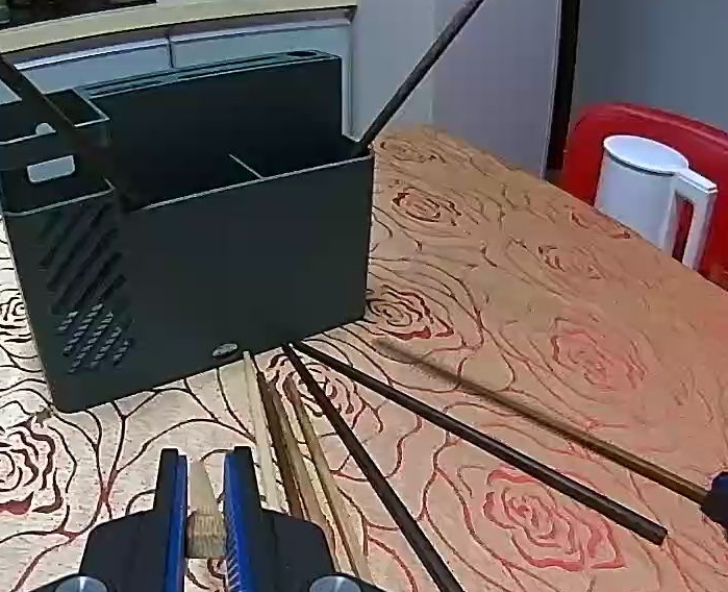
the spot at 281,411 z distance from camera: 34 cm
the spot at 536,563 z distance from camera: 28 cm
the spot at 237,359 z distance from camera: 38 cm
the spot at 459,497 z distance from camera: 31 cm
